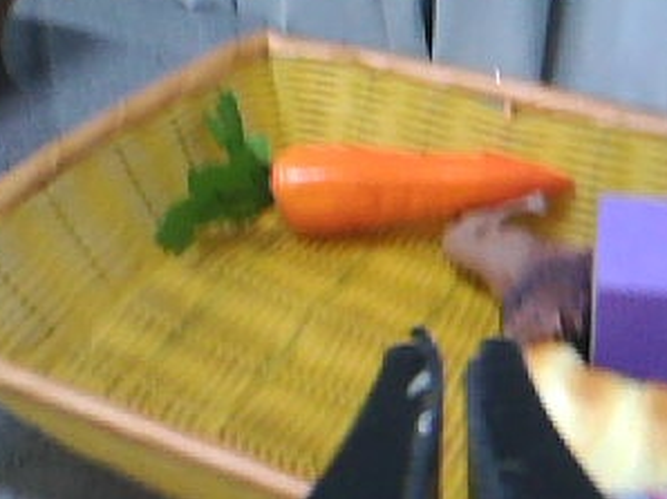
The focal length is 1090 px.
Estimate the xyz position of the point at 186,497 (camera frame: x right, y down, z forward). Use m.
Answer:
(-0.047, 0.081, 0.382)

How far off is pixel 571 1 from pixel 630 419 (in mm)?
392

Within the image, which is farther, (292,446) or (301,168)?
(301,168)

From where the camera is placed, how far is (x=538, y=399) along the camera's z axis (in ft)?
0.321

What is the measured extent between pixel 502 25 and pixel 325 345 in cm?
31.7

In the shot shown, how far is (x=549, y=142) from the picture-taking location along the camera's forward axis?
52.3 cm

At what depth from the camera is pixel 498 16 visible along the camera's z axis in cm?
69.4

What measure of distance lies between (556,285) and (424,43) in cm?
32.3

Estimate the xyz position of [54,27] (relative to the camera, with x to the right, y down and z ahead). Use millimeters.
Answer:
(-192, -154, 769)

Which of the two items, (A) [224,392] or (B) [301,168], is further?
(B) [301,168]

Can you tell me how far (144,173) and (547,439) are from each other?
43.5cm

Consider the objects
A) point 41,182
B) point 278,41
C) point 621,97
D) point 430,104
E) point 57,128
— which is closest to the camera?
point 41,182

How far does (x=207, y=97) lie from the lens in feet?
1.804

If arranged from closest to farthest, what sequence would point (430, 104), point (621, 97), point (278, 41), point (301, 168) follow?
point (301, 168) → point (430, 104) → point (278, 41) → point (621, 97)

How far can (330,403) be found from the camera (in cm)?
43.6

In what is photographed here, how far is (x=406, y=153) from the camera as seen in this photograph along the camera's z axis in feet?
1.712

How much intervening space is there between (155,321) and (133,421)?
14.8 cm

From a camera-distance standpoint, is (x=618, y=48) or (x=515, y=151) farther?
(x=618, y=48)

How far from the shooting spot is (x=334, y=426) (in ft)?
1.395

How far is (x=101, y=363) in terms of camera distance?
0.453m

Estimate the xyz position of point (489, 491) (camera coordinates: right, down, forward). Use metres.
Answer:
(0.012, 0.018, 0.085)

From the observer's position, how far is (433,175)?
51.1 centimetres

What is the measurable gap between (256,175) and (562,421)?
0.660 ft
